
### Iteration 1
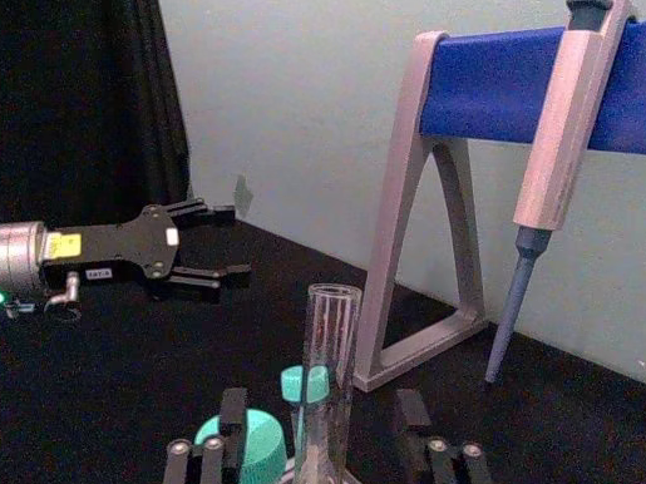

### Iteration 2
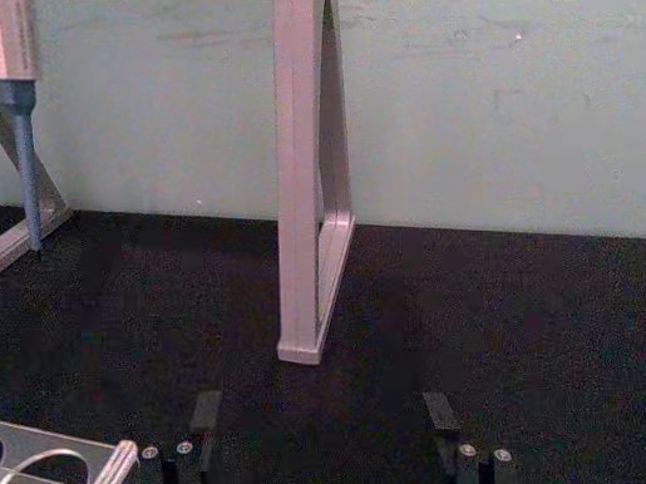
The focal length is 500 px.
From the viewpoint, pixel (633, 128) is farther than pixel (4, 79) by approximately 0.118m.
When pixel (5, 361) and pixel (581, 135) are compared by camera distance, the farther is pixel (581, 135).
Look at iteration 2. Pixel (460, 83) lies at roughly 0.374m from the camera.
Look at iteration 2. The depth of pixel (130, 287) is 0.369m.
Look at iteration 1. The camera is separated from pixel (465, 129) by 0.338m.
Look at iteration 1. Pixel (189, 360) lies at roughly 0.454m from the camera.
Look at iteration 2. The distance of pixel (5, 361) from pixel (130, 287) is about 0.096m.
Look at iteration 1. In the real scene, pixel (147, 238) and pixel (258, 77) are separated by 0.432m, point to point.
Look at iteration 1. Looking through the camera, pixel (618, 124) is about 0.265m away.
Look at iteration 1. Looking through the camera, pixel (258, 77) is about 0.731m away.
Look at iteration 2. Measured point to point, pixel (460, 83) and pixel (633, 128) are 0.129m apart.
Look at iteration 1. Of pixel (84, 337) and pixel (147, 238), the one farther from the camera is pixel (84, 337).
